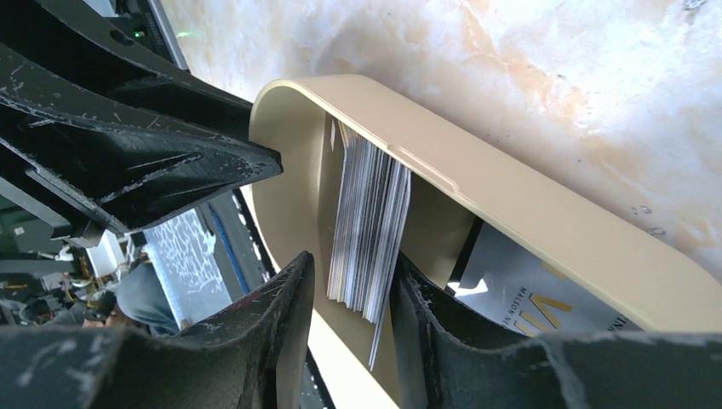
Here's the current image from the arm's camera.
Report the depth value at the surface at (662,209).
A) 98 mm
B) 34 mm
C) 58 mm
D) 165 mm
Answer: A
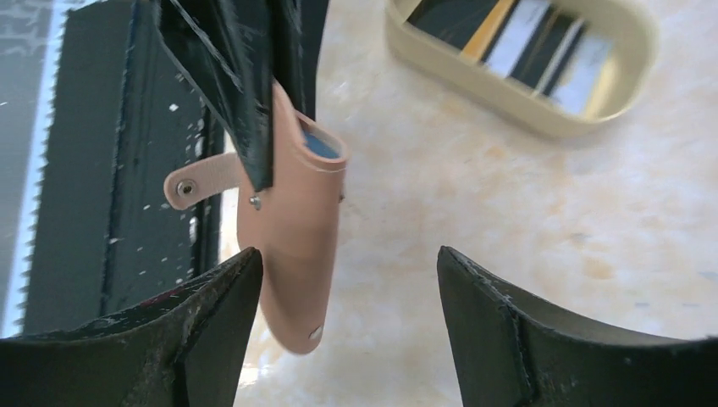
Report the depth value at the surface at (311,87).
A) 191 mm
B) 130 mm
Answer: B
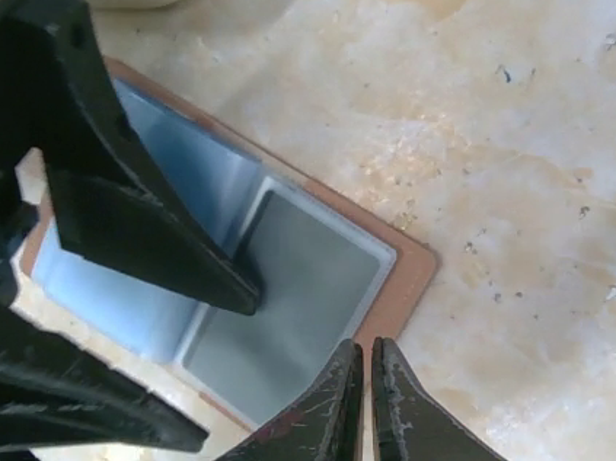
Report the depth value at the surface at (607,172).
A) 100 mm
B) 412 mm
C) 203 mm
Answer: C
